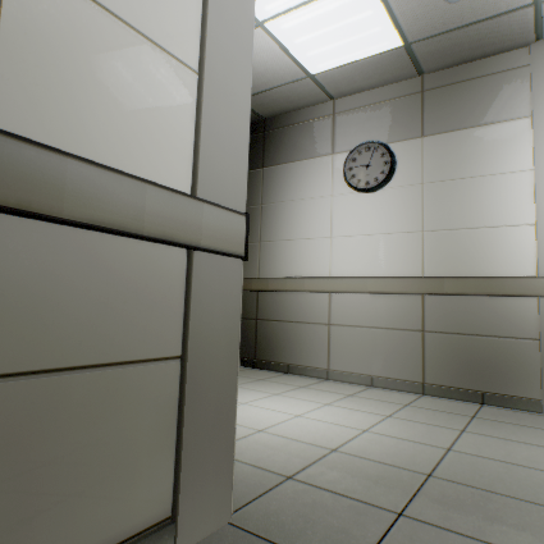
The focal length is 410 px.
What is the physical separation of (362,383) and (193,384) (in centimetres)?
341

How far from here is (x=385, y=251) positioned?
14.6 feet

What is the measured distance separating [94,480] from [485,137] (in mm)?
4305

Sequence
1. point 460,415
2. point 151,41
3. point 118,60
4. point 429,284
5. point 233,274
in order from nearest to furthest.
point 118,60 < point 151,41 < point 233,274 < point 460,415 < point 429,284

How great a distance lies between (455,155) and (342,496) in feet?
11.5

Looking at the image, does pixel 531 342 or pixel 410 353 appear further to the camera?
pixel 410 353

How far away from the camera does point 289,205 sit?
515 centimetres

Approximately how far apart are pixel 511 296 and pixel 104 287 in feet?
12.2

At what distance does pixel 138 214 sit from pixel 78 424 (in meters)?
0.58

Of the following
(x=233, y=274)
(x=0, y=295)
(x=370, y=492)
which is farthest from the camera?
(x=370, y=492)

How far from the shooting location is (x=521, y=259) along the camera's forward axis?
3.82 metres

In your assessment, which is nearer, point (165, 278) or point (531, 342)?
point (165, 278)

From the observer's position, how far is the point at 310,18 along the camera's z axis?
3.53 metres

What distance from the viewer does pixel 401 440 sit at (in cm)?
264

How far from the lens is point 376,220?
4539 millimetres

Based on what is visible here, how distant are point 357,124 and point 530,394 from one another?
125 inches

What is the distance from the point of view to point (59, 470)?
998mm

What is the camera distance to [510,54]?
13.1 feet

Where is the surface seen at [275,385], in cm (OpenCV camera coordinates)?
(2, 113, 415)

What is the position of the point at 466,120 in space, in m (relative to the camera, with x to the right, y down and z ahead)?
(1.90, -1.50, 4.15)

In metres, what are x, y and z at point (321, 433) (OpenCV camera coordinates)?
(0.31, 1.02, 2.68)

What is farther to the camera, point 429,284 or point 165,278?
point 429,284

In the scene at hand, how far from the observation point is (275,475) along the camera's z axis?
6.47 feet
